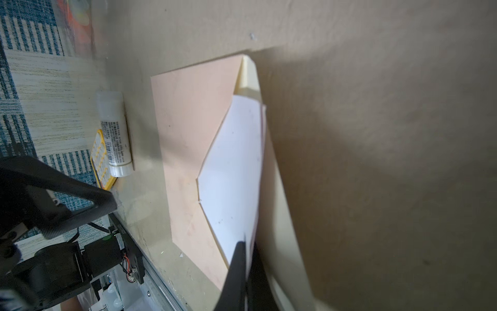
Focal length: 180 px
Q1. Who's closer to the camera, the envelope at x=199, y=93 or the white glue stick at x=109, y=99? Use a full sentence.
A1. Of the white glue stick at x=109, y=99 and the envelope at x=199, y=93, the one nearer the lens is the envelope.

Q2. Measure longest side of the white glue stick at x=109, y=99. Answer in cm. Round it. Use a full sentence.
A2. Based on the photo, the length of the white glue stick at x=109, y=99 is estimated at 10 centimeters.

